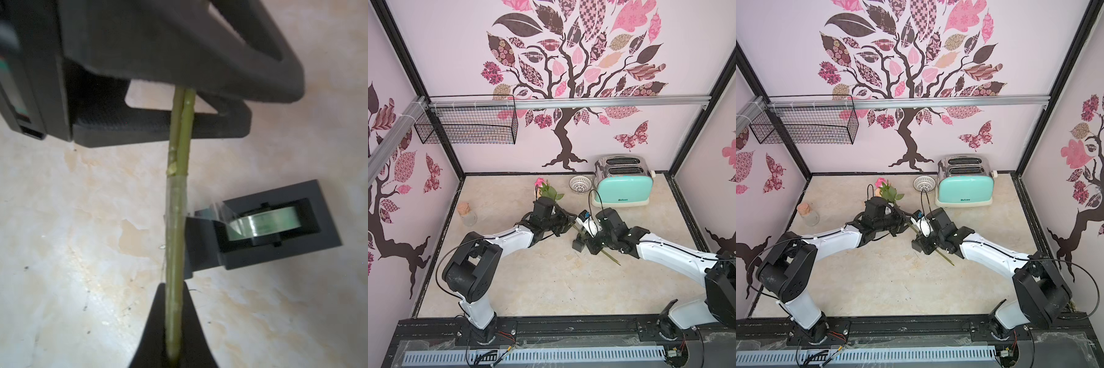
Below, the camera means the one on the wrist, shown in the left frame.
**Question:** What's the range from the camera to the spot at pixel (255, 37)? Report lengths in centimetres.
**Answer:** Approx. 7.4 cm.

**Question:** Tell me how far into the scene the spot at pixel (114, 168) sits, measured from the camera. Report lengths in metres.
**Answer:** Approx. 0.223 m.

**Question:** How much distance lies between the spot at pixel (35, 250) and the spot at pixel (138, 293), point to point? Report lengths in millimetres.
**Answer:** Approx. 118 mm.

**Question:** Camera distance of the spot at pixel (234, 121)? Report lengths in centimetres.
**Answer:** Approx. 10.0 cm.

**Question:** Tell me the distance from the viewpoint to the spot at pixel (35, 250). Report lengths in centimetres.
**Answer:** Approx. 21.0 cm.

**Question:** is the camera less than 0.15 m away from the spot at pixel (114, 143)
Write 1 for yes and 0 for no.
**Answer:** 1

